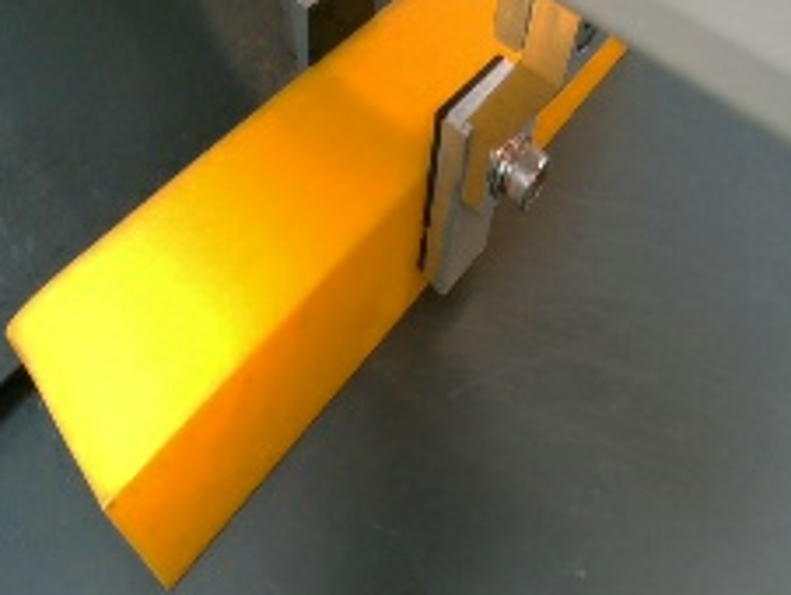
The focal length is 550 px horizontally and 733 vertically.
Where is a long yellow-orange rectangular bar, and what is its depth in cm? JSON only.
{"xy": [180, 358], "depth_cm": 9.5}
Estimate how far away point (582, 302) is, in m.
0.145
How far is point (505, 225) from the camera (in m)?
0.159
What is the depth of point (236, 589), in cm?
11.5
